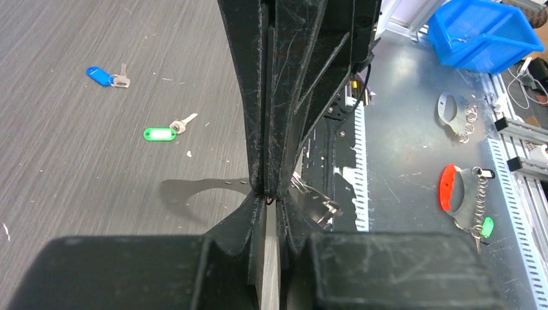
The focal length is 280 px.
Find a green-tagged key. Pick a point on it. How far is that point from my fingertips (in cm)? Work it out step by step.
Where the fingertips would meet: at (269, 190), depth: about 14.9 cm
Green-tagged key: at (154, 134), depth: about 44.4 cm
Forward = object depth - fingertip depth = 44.4 - 14.9 = 29.5 cm
Right of the fingertips: about -18.7 cm
Down from the fingertips: about -5.4 cm
Straight-line distance = sqrt(forward^2 + right^2 + down^2) = sqrt(29.5^2 + (-18.7)^2 + (-5.4)^2) = 35.3 cm
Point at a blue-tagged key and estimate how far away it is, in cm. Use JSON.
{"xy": [95, 72], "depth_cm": 46.0}
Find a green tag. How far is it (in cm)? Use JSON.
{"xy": [488, 223], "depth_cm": 54.7}
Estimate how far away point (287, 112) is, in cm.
10.4
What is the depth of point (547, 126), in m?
2.266
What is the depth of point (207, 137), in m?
0.471
